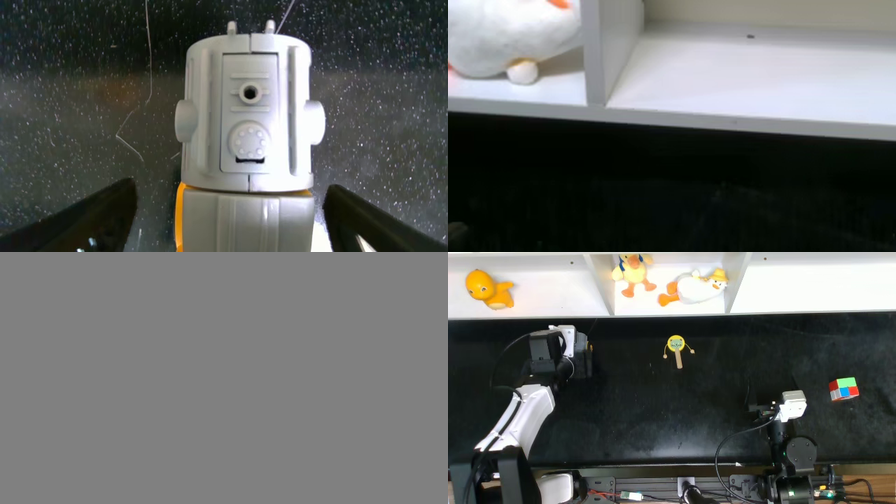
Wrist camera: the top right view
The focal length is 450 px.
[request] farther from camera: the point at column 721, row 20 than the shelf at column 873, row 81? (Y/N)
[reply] Y.
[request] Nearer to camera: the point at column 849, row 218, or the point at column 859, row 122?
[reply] The point at column 859, row 122.
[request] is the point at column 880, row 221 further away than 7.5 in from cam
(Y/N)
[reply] Y.
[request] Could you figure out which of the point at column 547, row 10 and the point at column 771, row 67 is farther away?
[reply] The point at column 771, row 67.
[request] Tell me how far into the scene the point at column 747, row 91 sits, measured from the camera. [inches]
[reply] 13.2 in.
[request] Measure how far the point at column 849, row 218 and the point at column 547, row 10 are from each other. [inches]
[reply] 10.7 in.
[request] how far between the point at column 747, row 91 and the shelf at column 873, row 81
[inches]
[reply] 4.1 in.
